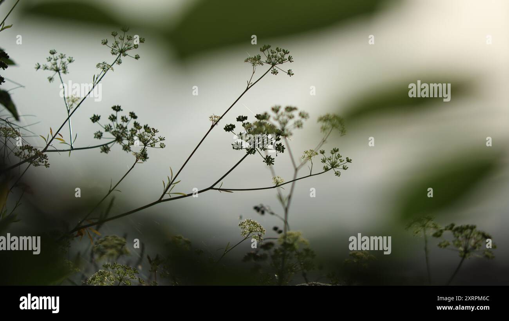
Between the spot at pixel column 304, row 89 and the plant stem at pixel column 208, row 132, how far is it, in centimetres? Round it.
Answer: 10 cm
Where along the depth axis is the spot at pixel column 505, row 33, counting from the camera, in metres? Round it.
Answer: 0.37 m
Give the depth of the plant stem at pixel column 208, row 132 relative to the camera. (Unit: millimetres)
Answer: 320 mm
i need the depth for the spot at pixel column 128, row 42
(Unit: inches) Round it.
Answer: 13 in
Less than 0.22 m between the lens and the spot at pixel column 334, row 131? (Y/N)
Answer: N
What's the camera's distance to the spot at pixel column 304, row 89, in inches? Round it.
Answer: 14 in
